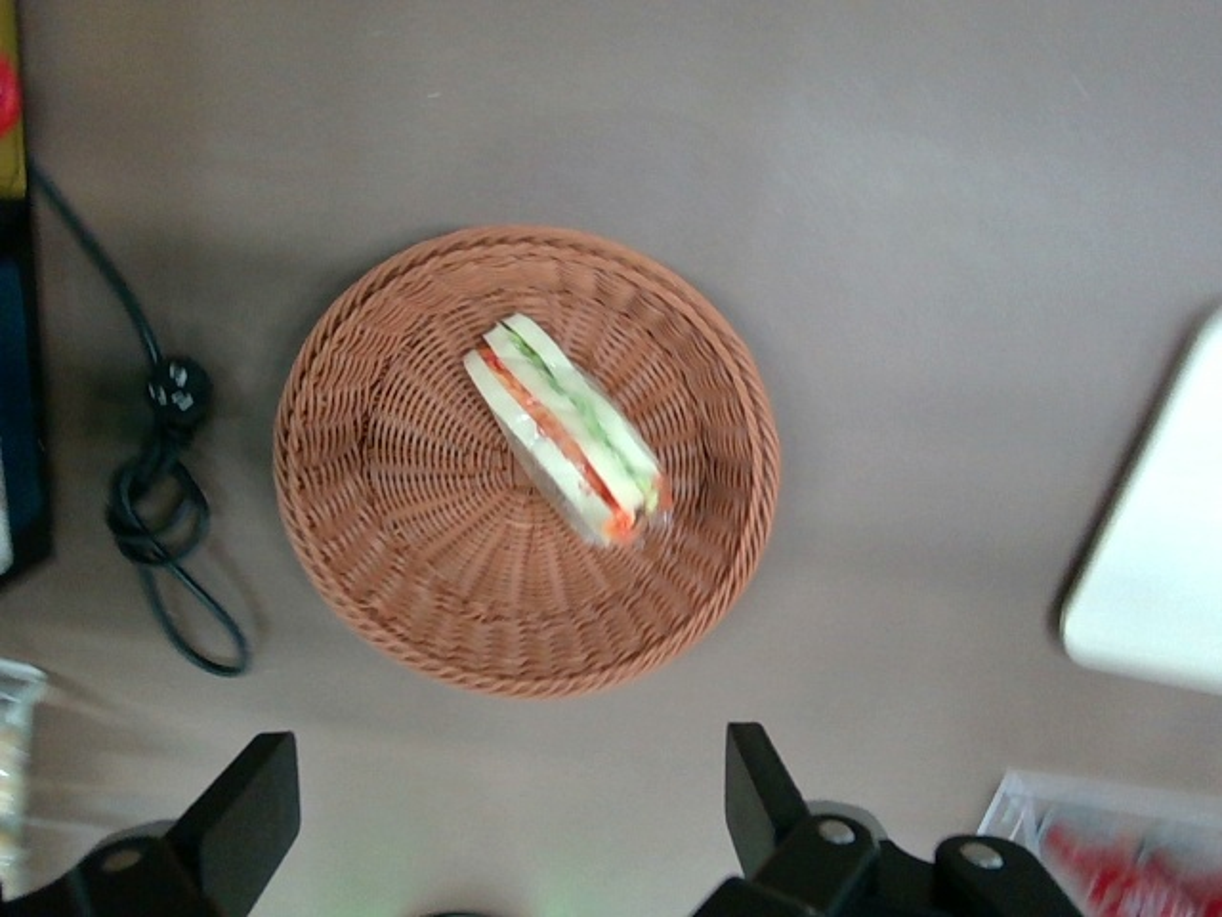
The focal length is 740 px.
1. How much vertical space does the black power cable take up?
about 1.1 inches
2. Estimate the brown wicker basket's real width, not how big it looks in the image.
about 11.5 inches
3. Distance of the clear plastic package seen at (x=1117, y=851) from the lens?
about 24.4 inches
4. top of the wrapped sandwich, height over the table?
about 4.7 inches
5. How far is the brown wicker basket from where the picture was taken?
about 18.8 inches
